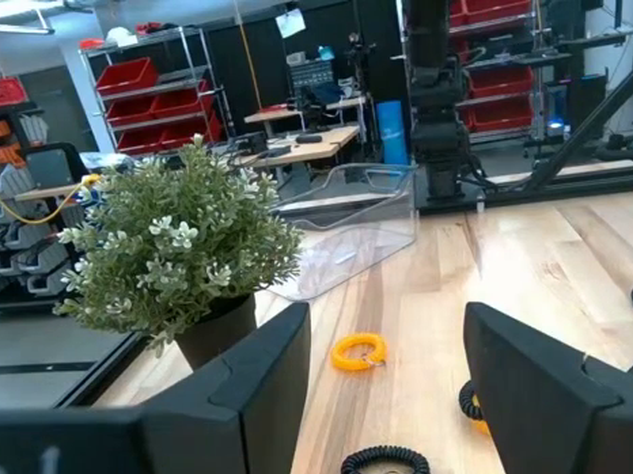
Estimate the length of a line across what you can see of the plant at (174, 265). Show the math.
Actual size ≈ 13.0 cm
Edges: (123, 174), (204, 317)
Size in pixels = √((204 − 123)² + (317 − 174)²) = 164 px
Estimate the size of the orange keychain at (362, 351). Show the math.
Actual size ≈ 5.4 cm
Edges: (333, 351), (386, 351)
Size in pixels = 386 − 333 = 53 px
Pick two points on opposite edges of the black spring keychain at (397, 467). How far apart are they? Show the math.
Actual size ≈ 6.0 cm
Edges: (341, 467), (428, 467)
Size in pixels = 428 − 341 = 87 px
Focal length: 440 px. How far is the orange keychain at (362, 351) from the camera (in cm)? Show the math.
Distance from the camera = focal length × actual size ÷ size in pixels = 440 × 5.4 ÷ 53 = 44.8 cm
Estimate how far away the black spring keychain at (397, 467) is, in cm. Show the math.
Distance from the camera = focal length × actual size ÷ size in pixels = 440 × 6.0 ÷ 87 = 30.3 cm
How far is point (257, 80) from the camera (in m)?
4.588
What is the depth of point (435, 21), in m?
0.609
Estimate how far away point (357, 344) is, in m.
0.449
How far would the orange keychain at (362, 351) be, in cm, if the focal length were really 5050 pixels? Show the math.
Distance from the camera = focal length × actual size ÷ size in pixels = 5050 × 5.4 ÷ 53 = 514.5 cm
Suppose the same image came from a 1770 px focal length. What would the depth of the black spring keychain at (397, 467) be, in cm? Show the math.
Distance from the camera = focal length × actual size ÷ size in pixels = 1770 × 6.0 ÷ 87 = 122.1 cm
